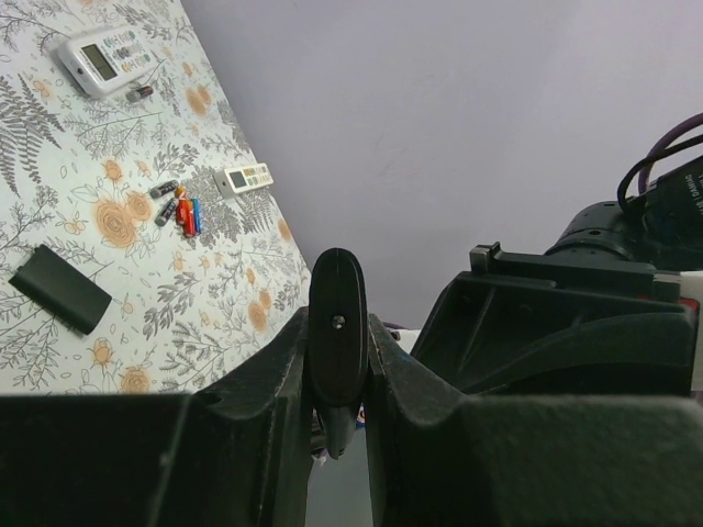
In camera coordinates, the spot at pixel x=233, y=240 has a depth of 55.5 centimetres.
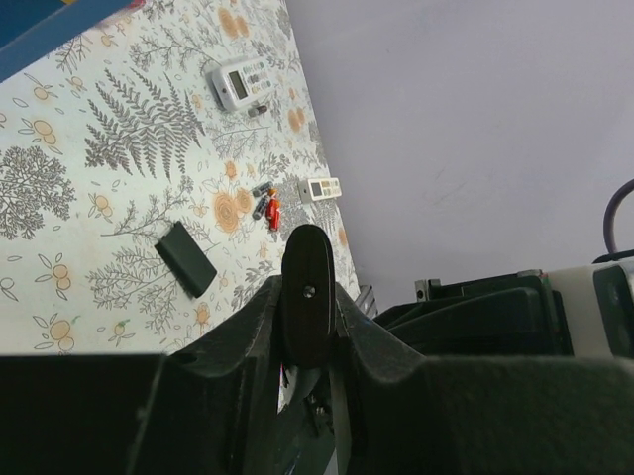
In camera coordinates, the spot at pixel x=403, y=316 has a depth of 24.7 centimetres.
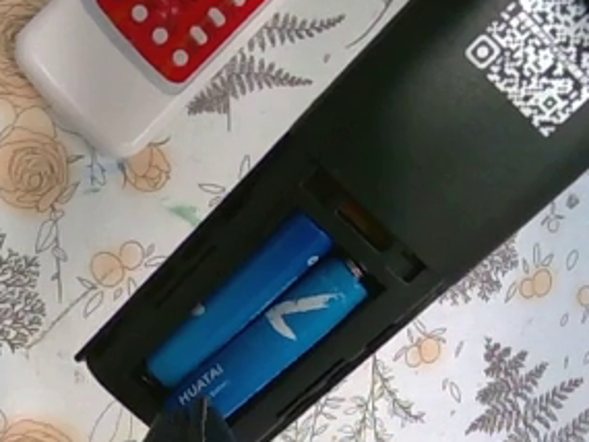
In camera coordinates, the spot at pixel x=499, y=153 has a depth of 12.8 centimetres.
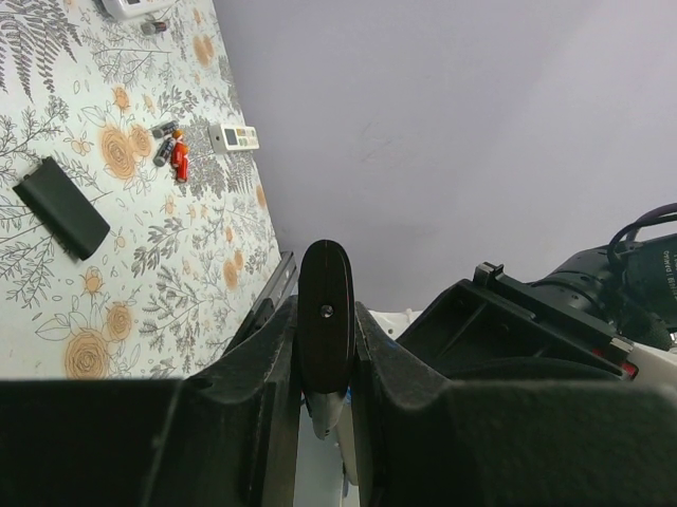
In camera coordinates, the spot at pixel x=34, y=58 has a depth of 27.4 centimetres.
